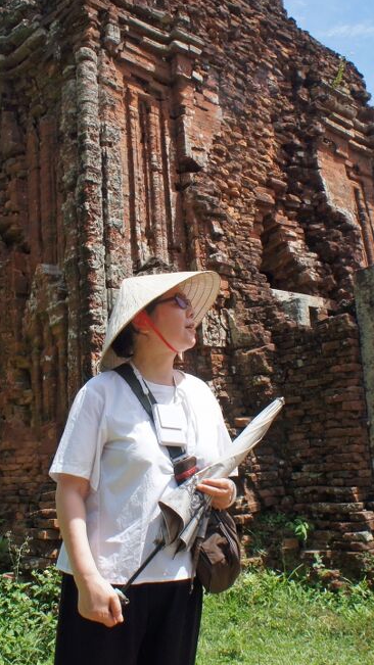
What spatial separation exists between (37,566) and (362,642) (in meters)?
2.69

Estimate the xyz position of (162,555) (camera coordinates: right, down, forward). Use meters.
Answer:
(-0.08, 0.70, 2.12)

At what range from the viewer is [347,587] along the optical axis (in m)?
5.87

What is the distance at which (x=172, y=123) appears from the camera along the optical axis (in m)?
7.67

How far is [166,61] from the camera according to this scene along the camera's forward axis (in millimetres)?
7770

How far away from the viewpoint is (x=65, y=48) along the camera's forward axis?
23.3 feet

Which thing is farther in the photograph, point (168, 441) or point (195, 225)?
point (195, 225)

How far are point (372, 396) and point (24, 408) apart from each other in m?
3.50

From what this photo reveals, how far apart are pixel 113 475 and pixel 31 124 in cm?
640

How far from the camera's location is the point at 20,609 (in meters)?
4.99

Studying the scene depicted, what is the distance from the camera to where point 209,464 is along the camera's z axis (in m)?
2.28

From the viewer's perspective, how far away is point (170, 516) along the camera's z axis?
2099mm

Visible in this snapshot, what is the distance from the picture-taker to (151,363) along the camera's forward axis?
2.41 m

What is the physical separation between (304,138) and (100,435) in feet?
26.5

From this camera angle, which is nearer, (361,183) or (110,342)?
(110,342)

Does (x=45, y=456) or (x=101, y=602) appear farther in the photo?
(x=45, y=456)

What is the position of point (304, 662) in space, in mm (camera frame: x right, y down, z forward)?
(735, 2079, 4280)

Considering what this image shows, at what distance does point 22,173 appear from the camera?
7.64m

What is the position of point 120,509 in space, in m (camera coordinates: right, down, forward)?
(-0.21, 0.55, 2.11)

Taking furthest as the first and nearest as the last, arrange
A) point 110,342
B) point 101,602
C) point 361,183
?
1. point 361,183
2. point 110,342
3. point 101,602

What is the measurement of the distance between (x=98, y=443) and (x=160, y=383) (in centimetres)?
36

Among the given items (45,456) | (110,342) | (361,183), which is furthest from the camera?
(361,183)

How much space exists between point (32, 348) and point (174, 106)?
3.18 meters
